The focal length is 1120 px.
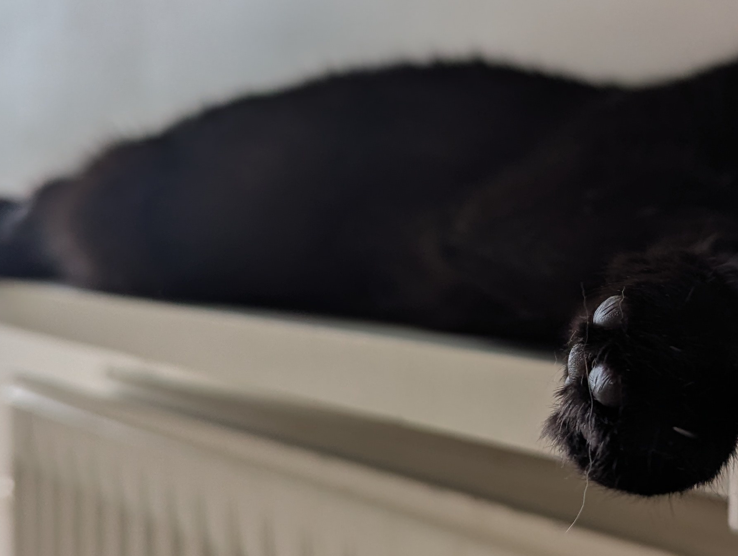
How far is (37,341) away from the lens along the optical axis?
4.25ft

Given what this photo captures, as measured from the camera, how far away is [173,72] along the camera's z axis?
3.66 ft

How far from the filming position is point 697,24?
65 cm

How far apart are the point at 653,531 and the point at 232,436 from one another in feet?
1.06

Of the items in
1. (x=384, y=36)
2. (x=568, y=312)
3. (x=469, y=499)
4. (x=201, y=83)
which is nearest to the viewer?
(x=568, y=312)

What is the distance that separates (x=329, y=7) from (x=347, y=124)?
0.23 metres

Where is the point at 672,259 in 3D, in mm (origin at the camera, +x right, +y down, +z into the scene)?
(84, -5, 304)

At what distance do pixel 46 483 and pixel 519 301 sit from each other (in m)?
0.62

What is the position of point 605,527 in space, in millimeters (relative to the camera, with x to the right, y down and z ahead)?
(126, 132, 587)

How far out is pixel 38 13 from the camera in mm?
1330

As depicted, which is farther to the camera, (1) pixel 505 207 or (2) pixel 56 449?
(2) pixel 56 449

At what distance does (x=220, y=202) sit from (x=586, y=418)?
56cm

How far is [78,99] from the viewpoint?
4.12 ft

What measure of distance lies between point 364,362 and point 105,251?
16.9 inches

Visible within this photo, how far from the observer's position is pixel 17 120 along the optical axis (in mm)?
1365

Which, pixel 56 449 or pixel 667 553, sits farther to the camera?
pixel 56 449

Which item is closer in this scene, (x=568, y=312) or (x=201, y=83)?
(x=568, y=312)

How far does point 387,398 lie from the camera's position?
48 centimetres

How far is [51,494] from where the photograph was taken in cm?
98

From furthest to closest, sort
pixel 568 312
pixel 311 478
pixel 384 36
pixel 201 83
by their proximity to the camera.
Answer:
1. pixel 201 83
2. pixel 384 36
3. pixel 311 478
4. pixel 568 312

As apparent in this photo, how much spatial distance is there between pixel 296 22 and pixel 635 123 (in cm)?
53

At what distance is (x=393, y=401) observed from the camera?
477 millimetres

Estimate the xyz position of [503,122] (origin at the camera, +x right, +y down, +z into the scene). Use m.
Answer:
(0.08, -0.09, 0.65)
